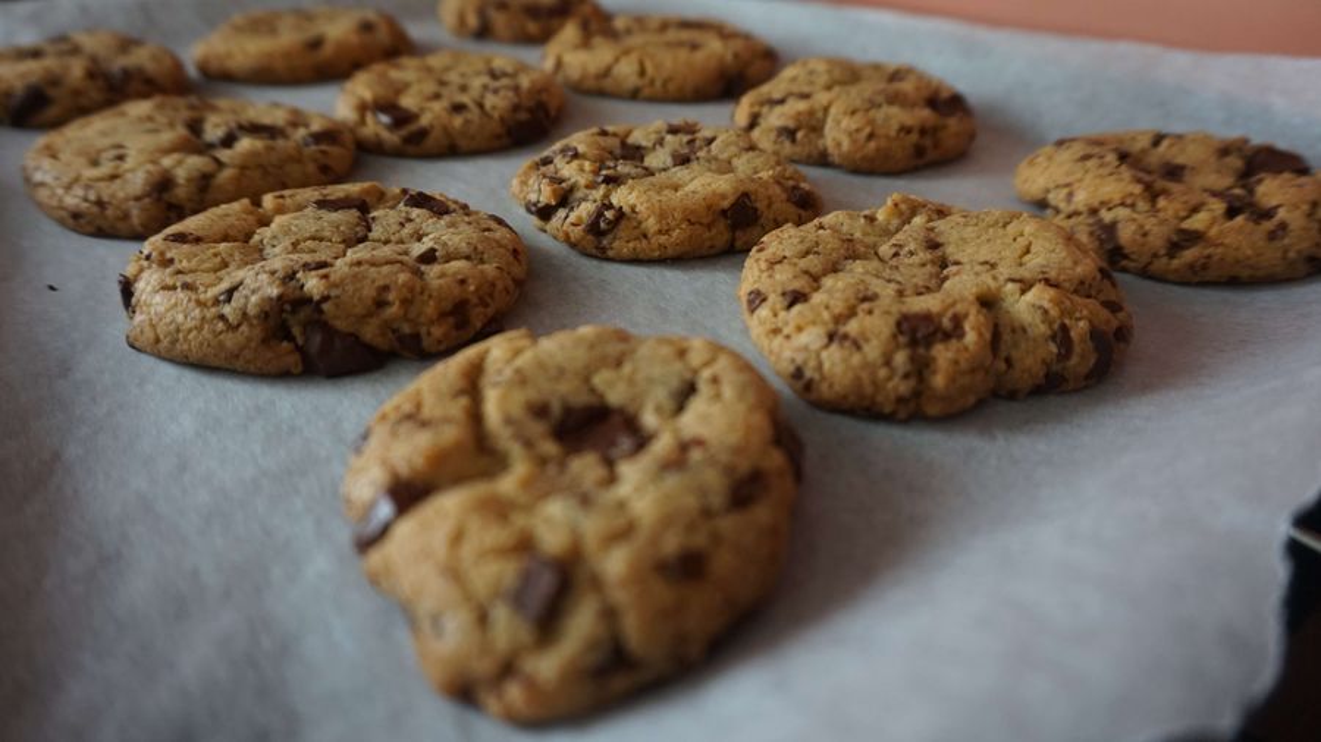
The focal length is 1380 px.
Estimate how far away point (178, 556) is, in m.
0.23
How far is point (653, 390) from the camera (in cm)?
23.0
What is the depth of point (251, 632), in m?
0.22
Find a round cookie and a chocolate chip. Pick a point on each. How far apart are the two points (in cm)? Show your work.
Round cookie: at (573, 512), depth ≈ 20.6 cm
Chocolate chip: at (599, 431), depth ≈ 22.5 cm
Difference in the image plane ≈ 1.2 cm
Depth difference = 22.5 - 20.6 = 1.9 cm
Distance = √(difference in the image plane² + depth difference²) = √(1.2² + 1.9²) = 2.2 cm
